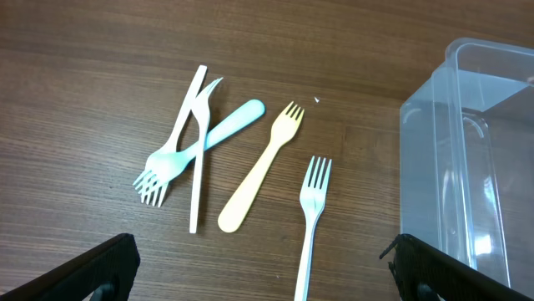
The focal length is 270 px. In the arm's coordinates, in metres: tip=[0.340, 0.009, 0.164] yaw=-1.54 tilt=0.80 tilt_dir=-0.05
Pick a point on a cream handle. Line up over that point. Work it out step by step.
Cream handle: pixel (232, 216)
Spot straight below the gripper: (251, 248)
Gap right in the picture: about -0.019 m
Gap up in the picture: about 0.030 m
Picture right, in the arm's axes = (cos(yaw), sin(yaw)) = (cos(-1.54), sin(-1.54)) = (0.031, -1.000)
Picture up, in the arm's axes = (-sin(yaw), cos(yaw)) = (1.000, 0.031)
Move = gap right * picture right + gap up * picture up = -0.019 * (0.031, -1.000) + 0.030 * (1.000, 0.031) = (0.029, 0.020) m
Target = tip + move = (0.340, 0.009) + (0.029, 0.020) = (0.369, 0.029) m
Length of the move = sqrt(0.029^2 + 0.020^2) = 0.035 m
Lined up to begin with (within 0.02 m)? 0.035 >= 0.02, so no
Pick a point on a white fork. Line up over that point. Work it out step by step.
White fork: pixel (314, 189)
Spot straight below the gripper: (251, 248)
Gap right in the picture: about 0.064 m
Gap up in the picture: about 0.058 m
Picture right, in the arm's axes = (cos(yaw), sin(yaw)) = (cos(-1.54), sin(-1.54)) = (0.031, -1.000)
Picture up, in the arm's axes = (-sin(yaw), cos(yaw)) = (1.000, 0.031)
Move = gap right * picture right + gap up * picture up = 0.064 * (0.031, -1.000) + 0.058 * (1.000, 0.031) = (0.060, -0.062) m
Target = tip + move = (0.340, 0.009) + (0.060, -0.062) = (0.400, -0.053) m
Length of the move = sqrt(0.060^2 + (-0.062)^2) = 0.086 m
Lined up to begin with (within 0.02 m)? 0.086 >= 0.02, so no
